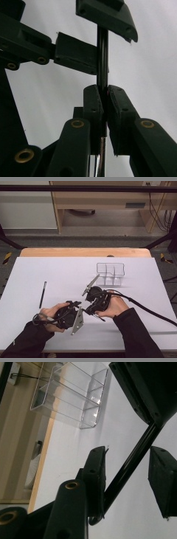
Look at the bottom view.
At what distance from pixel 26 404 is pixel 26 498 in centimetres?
81.7

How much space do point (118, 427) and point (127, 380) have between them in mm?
176

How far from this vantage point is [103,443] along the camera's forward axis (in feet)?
0.895

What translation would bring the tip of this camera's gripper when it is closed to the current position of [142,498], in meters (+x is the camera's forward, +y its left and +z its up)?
(0.079, -0.040, -0.052)

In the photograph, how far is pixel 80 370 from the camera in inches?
10.87

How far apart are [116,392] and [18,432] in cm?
130.7

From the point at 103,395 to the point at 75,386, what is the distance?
6.0 cm

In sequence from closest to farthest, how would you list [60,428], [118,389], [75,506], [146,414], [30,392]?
[75,506] → [146,414] → [118,389] → [60,428] → [30,392]

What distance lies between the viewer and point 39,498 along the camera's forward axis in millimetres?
421

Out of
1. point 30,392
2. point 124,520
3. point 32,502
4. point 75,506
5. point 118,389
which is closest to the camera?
point 75,506

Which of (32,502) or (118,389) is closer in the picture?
(118,389)

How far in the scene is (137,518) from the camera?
7.43 inches

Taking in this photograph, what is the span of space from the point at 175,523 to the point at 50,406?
0.224 meters

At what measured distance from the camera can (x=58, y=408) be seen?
0.257 meters

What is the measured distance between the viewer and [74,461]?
33.3 cm

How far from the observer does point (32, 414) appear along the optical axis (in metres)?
1.485

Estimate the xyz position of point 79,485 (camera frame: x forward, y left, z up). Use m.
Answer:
(0.071, 0.004, -0.015)

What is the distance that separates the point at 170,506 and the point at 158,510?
0.118 metres

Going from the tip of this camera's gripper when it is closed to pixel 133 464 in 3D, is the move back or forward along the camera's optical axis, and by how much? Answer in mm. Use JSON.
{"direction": "back", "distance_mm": 21}

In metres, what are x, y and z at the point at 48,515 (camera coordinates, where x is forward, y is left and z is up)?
(0.067, 0.016, -0.026)

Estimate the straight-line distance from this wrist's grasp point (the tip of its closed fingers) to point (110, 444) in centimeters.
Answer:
14.8

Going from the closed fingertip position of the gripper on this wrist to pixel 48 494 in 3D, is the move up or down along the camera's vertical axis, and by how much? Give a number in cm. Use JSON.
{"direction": "down", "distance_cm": 9.6}

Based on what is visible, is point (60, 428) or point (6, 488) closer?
point (60, 428)

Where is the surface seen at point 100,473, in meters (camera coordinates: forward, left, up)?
(0.076, -0.006, -0.011)

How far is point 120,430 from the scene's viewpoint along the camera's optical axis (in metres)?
0.247

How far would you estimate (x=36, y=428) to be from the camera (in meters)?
1.511
